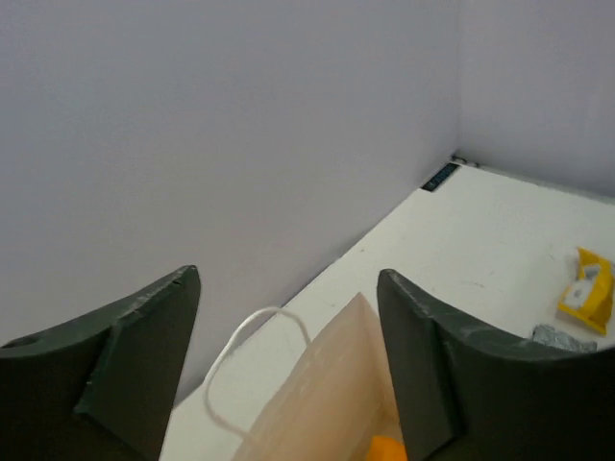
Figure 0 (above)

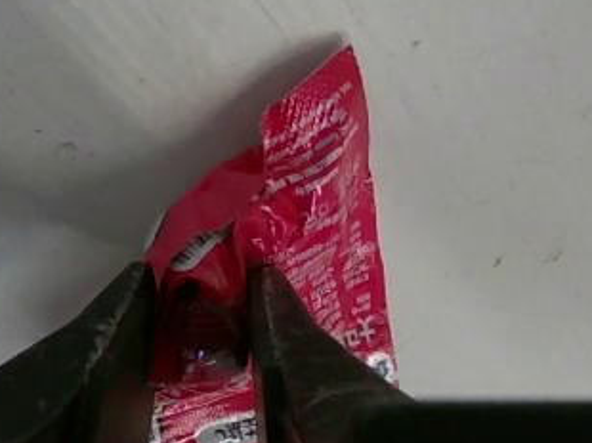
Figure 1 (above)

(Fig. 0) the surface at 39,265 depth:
15.5 in.
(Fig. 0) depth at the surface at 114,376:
3.5 in.
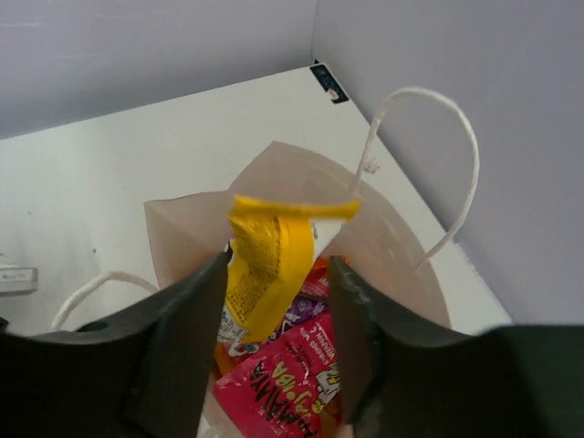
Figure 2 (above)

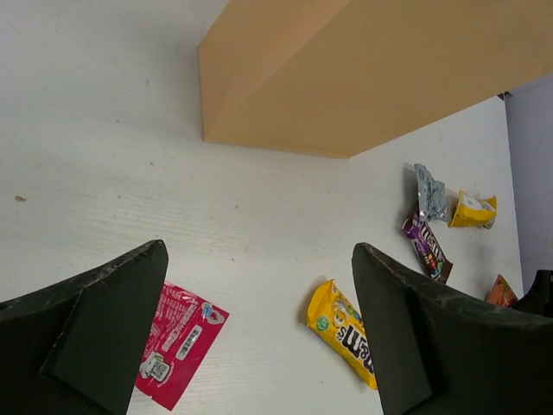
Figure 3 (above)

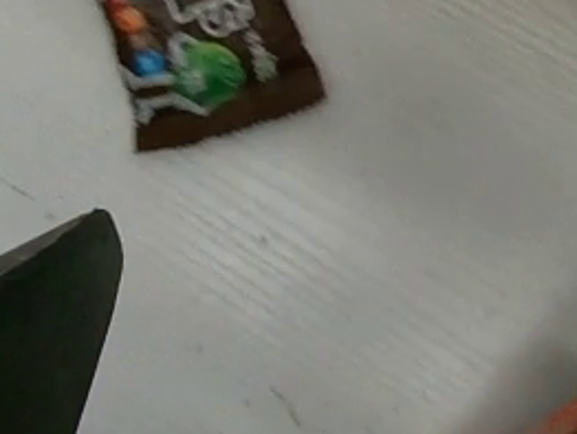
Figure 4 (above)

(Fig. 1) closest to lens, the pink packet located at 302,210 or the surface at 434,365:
The pink packet located at 302,210.
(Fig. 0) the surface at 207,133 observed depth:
18.1 in.
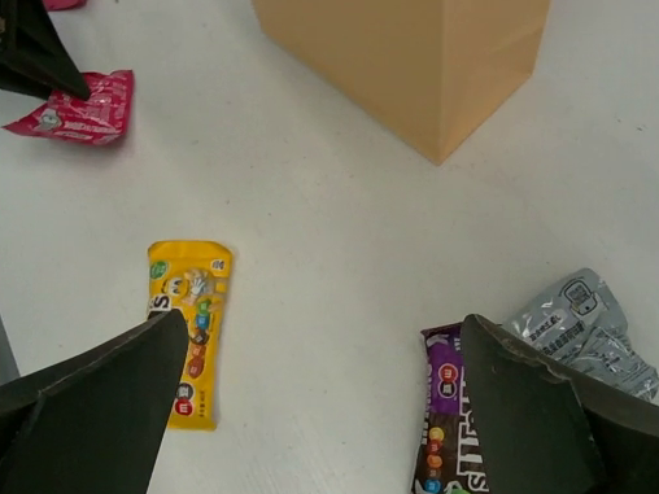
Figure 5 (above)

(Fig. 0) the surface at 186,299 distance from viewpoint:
5.5 in.
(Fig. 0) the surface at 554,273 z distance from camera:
22.7 in.
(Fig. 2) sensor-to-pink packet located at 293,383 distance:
10.2 in.
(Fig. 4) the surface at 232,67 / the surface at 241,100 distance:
0.4 in.
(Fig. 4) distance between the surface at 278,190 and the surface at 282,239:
0.6 in.
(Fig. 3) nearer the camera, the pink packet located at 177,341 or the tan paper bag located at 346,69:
The tan paper bag.
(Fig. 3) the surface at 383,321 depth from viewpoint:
4.3 in.
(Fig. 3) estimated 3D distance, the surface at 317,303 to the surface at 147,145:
9.5 in.
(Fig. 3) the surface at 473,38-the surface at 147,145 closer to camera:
The surface at 473,38.
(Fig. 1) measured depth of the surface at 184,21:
5.1 in.
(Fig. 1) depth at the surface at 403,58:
6.1 in.
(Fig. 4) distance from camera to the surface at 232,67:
10.6 in.
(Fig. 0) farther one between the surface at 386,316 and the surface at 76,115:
The surface at 76,115.
